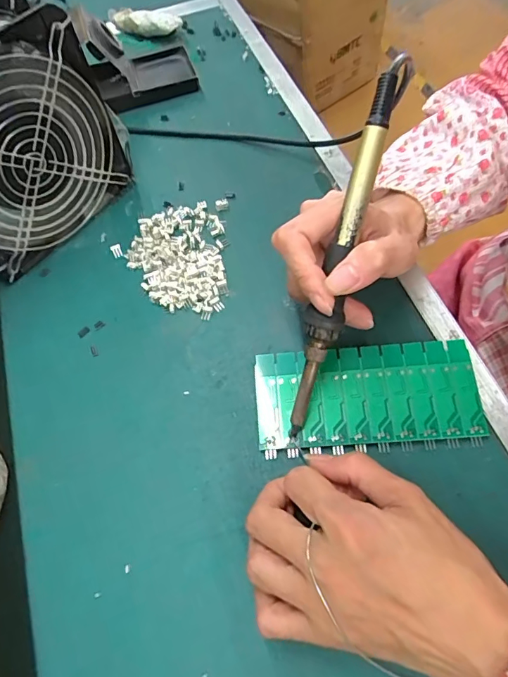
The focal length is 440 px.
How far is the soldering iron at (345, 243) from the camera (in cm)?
24.6
